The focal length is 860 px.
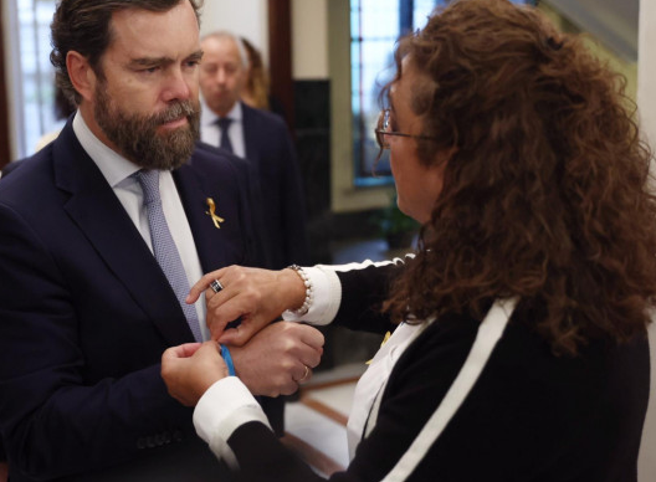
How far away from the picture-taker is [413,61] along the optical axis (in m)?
1.19

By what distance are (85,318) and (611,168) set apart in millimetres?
854

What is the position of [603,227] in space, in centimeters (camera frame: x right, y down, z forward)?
(36, -2, 113)

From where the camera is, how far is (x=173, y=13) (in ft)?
5.11

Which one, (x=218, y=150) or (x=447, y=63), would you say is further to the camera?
(x=218, y=150)

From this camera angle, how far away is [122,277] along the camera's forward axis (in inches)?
57.3

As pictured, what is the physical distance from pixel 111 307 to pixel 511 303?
0.68m

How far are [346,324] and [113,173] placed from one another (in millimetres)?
516

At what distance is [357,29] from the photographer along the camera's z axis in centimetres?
771

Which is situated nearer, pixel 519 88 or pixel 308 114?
pixel 519 88

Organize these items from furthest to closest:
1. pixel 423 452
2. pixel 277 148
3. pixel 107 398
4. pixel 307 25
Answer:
1. pixel 307 25
2. pixel 277 148
3. pixel 107 398
4. pixel 423 452

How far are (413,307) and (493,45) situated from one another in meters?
0.36

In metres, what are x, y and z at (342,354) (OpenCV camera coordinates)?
(0.06, 0.47, 3.56)

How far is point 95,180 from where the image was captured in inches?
60.1

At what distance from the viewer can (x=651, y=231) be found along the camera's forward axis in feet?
3.97

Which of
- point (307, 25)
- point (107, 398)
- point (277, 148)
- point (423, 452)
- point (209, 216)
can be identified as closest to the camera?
point (423, 452)

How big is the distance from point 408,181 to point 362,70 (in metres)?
6.56

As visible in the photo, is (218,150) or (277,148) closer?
(218,150)

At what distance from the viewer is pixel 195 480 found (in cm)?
142

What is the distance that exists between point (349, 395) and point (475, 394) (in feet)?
11.6

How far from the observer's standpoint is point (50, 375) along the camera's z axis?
1.35m

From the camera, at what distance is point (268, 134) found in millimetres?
3704

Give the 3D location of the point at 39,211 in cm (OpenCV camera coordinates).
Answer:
(-48, -5, 144)
